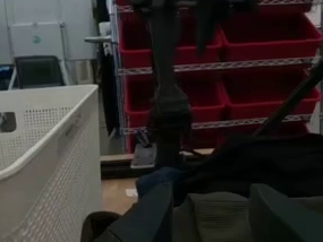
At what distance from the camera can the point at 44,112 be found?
464mm

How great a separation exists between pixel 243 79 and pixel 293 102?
1522mm

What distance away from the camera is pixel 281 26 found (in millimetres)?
2187

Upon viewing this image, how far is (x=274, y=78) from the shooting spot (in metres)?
2.229

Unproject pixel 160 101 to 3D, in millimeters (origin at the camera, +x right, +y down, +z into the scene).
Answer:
(-1, -39, 733)

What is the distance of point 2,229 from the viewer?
0.432 feet

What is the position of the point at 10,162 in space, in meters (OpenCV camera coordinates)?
(-0.189, 0.053, 0.470)

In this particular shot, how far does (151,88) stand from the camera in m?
2.099

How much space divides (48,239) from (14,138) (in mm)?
316

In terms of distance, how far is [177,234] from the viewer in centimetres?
26.5

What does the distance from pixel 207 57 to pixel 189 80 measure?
0.191m

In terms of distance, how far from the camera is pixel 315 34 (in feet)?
6.887

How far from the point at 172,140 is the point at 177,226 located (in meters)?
0.497

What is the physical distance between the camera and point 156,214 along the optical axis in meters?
0.082

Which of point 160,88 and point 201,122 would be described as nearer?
point 160,88

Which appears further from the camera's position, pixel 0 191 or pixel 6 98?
pixel 6 98

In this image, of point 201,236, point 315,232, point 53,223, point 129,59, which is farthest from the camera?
point 129,59
